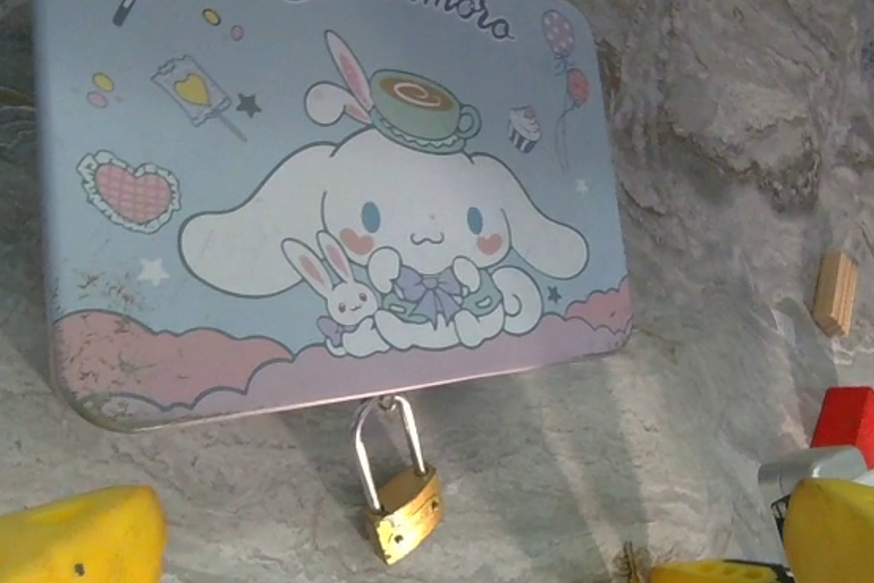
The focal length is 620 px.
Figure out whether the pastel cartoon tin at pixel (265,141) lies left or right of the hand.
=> left
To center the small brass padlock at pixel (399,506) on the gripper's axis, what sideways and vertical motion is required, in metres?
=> 0.024 metres left / 0.090 metres down
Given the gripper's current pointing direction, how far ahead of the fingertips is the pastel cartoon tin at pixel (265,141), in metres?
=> 0.081 metres
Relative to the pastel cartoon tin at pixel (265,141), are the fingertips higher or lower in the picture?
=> lower
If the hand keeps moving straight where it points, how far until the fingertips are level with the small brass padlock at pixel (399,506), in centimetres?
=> 9.2 centimetres
